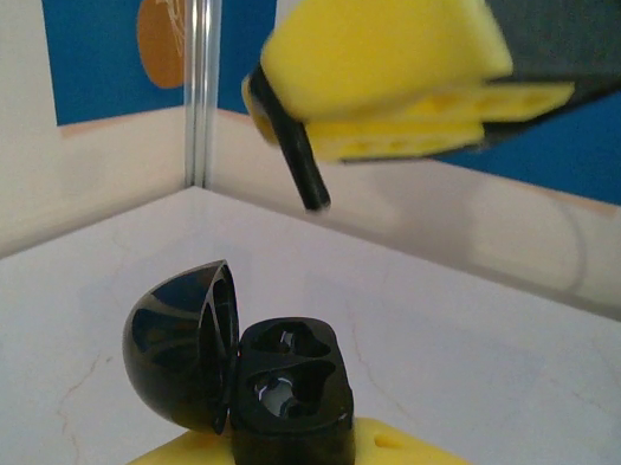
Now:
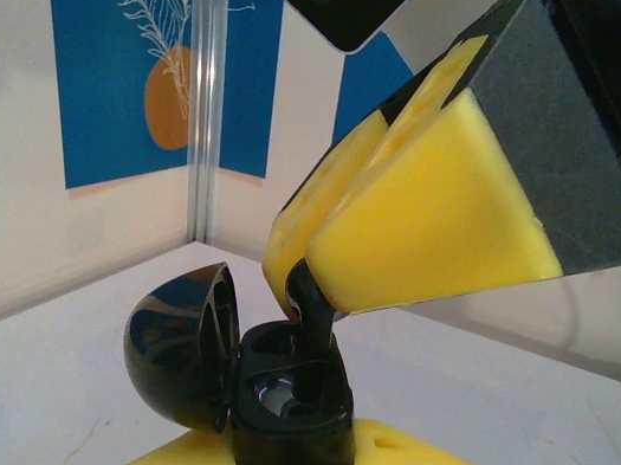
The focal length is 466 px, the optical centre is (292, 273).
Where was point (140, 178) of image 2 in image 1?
[134, 117]
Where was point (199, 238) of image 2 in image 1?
[198, 183]
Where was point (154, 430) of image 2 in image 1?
hidden
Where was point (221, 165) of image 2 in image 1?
[219, 105]
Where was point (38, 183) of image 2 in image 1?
[27, 119]
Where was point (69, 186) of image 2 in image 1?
[60, 123]
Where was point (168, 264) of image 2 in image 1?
[166, 208]
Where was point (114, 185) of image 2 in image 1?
[107, 123]
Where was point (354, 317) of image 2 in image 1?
[357, 260]
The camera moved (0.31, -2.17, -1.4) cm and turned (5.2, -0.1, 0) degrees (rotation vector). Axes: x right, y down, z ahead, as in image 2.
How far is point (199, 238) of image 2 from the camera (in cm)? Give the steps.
Same point in image 1: (198, 183)
Lens distortion: small
With the camera's turn undone = (198, 183) rotated by (-5.2, 0.1, 0) degrees = (200, 226)
Disparity in y = 226 - 238 = -12 px
Pixels from centre = 226 - 273 = -47 px
Depth = (focal length * move down - pixels from centre * move ahead) / disparity = (466 * (-2.17) - (-47) * (-1.4)) / (-12) = (-1011.22 - 65.8) / (-12) = -1077.02 / (-12) = 89.8 cm
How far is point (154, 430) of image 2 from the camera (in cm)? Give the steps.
Same point in image 1: hidden, so can't triangulate
Depth: about 41.8 cm
